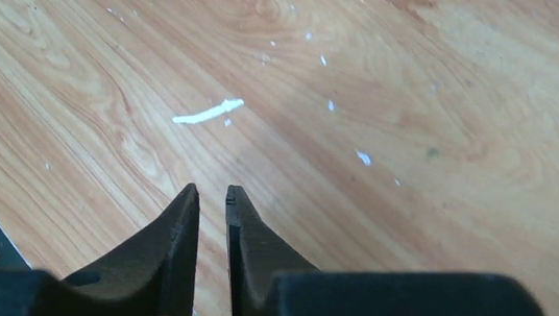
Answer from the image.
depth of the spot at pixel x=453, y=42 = 19.0 centimetres.
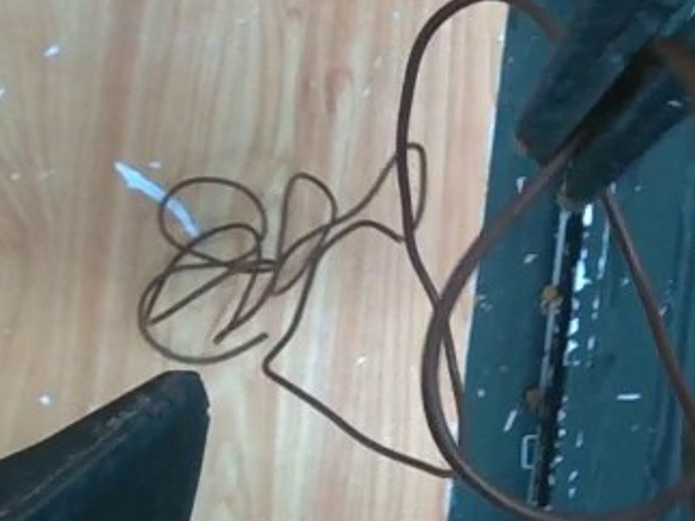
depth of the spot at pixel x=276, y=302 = 31.7 centimetres.
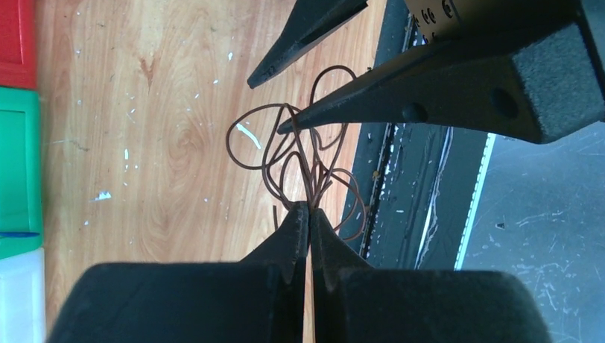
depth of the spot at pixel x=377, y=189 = 34.9 centimetres.
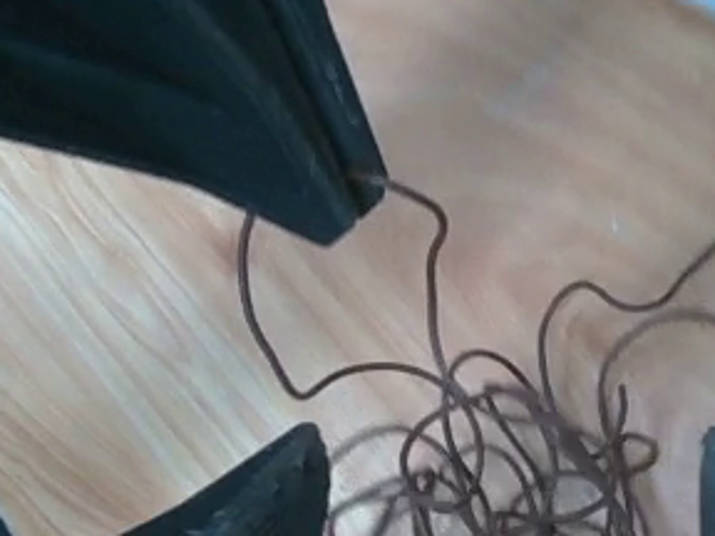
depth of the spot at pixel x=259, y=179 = 19.6 centimetres.
